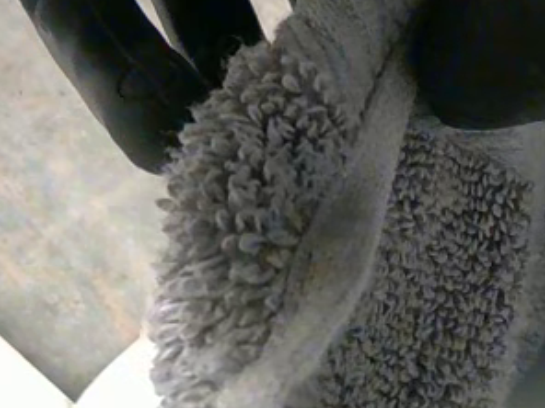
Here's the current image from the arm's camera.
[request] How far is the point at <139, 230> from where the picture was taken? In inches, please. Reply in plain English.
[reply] About 28.1 inches from the camera.
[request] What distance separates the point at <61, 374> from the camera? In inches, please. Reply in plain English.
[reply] It's roughly 29.0 inches from the lens.
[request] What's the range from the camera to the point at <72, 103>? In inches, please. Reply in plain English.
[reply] Looks like 27.0 inches.
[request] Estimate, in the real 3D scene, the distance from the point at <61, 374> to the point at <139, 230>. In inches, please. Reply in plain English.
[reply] Roughly 6.3 inches.
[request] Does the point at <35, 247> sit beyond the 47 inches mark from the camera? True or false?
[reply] False
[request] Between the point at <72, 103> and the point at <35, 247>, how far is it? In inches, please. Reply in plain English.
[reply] Somewhere around 5.5 inches.
